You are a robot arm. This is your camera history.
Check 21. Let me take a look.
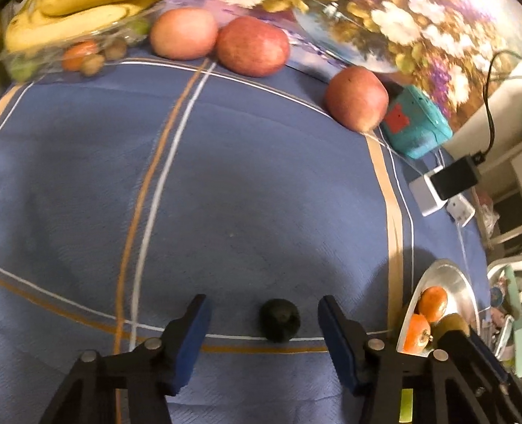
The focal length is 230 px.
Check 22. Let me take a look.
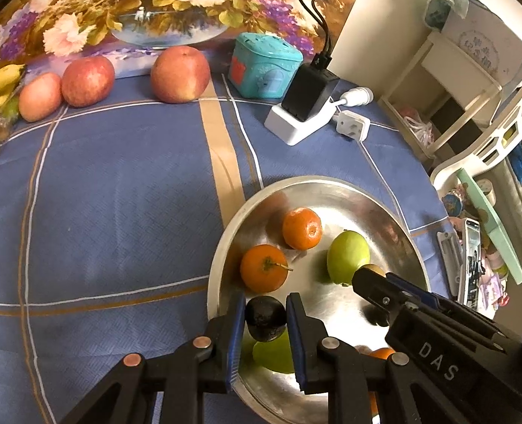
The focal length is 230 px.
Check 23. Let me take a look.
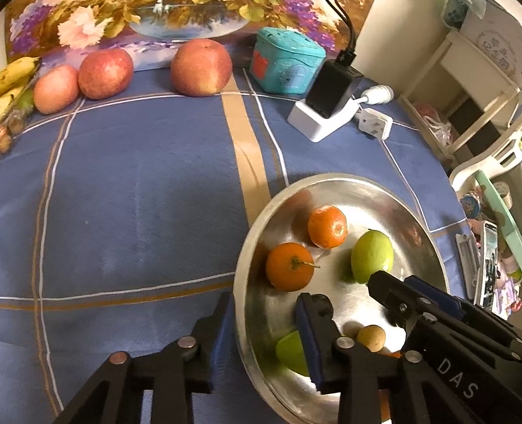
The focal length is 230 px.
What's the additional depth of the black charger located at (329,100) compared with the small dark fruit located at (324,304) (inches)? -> 3.0 inches
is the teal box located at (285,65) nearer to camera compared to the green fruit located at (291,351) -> No
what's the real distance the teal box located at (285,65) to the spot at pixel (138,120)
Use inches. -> 7.5 inches
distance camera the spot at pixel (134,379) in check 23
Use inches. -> 2.2 inches
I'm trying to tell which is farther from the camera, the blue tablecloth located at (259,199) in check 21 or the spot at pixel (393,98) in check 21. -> The spot at pixel (393,98) in check 21
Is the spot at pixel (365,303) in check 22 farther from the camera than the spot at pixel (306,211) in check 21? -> Yes
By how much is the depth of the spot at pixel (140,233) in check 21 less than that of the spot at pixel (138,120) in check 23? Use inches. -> 3.7 inches
